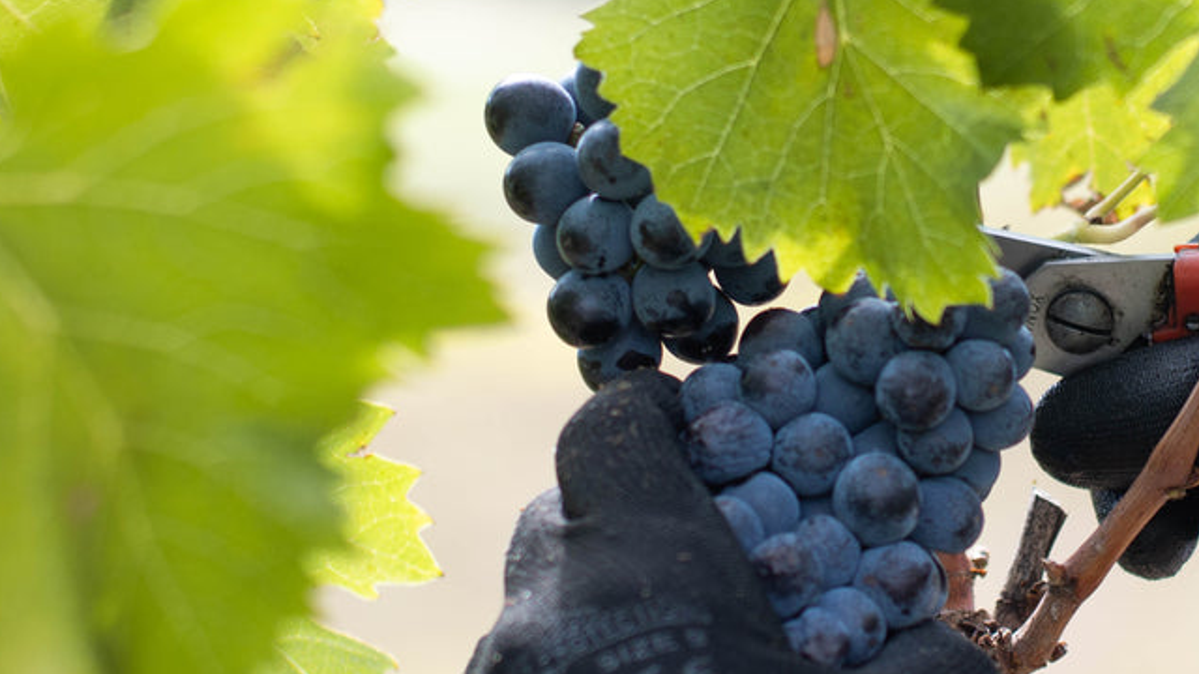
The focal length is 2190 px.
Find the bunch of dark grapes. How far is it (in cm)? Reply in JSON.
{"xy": [789, 395], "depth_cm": 44.8}
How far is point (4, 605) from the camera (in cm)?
30.1
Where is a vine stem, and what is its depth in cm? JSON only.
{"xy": [1136, 500], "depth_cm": 51.0}
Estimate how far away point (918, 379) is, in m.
0.443
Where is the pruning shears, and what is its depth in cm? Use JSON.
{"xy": [1184, 298], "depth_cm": 53.9}
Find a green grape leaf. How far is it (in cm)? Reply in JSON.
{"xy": [802, 55], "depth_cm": 43.4}
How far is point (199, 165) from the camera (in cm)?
31.1
